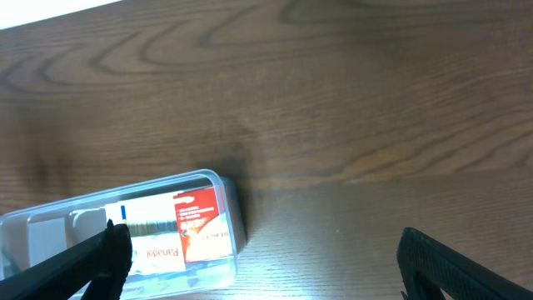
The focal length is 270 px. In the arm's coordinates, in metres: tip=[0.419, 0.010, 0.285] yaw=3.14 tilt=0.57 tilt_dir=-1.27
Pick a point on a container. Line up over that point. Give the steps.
Container: at (176, 209)
Where the gripper would land: (304, 196)
Gap right in the picture ≈ -0.158 m
Gap up in the picture ≈ -0.016 m
Picture right, in the arm's axes = (cos(yaw), sin(yaw)) = (cos(3.14), sin(3.14)) = (-1.000, 0.002)
Picture up, in the arm's axes = (-sin(yaw), cos(yaw)) = (-0.002, -1.000)
Move = gap right × picture right + gap up × picture up = -0.158 × (-1.000, 0.002) + (-0.016) × (-0.002, -1.000) = (0.158, 0.016) m
Goal = tip + move = (0.419, 0.010) + (0.158, 0.016) = (0.577, 0.026) m
Length of the move = √(0.158² + 0.016²) = 0.159 m
Lined up already (within 0.02 m)? 0.159 ≥ 0.02, so no
